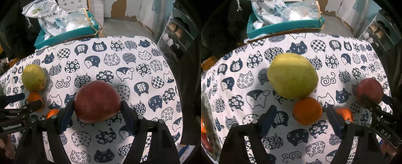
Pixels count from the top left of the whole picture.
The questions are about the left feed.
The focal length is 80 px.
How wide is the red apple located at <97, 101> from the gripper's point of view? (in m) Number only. 0.065
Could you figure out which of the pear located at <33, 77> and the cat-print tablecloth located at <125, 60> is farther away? cat-print tablecloth
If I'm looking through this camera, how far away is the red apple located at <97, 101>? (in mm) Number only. 91
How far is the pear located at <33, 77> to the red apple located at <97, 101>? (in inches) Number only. 5.8
